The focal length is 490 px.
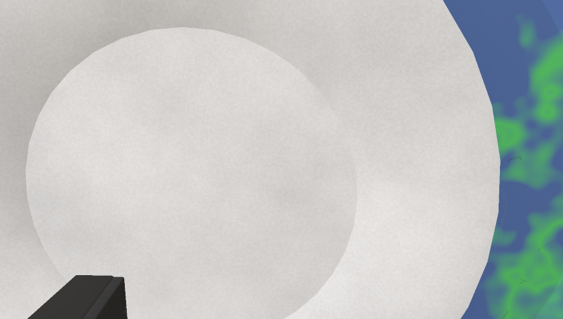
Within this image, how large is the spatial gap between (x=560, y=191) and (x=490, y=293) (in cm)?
4.2

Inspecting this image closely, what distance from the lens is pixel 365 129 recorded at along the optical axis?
148mm

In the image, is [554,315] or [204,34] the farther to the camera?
[554,315]

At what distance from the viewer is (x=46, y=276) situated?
0.16 m

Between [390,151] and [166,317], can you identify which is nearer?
[390,151]

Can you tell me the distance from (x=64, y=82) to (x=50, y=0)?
0.080 feet

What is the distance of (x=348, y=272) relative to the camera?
0.532 feet

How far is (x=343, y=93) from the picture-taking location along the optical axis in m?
0.14

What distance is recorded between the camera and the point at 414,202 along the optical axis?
150 mm

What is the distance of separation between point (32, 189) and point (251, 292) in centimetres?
7.9

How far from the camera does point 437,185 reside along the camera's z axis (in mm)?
147

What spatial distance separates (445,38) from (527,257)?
0.276 ft

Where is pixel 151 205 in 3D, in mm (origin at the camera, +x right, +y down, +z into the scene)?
(-42, 15, 158)

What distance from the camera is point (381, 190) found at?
0.501ft

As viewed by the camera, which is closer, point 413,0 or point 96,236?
point 413,0

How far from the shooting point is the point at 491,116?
0.14 meters

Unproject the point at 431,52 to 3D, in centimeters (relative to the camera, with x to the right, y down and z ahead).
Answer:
(4.1, -3.0, 13.5)
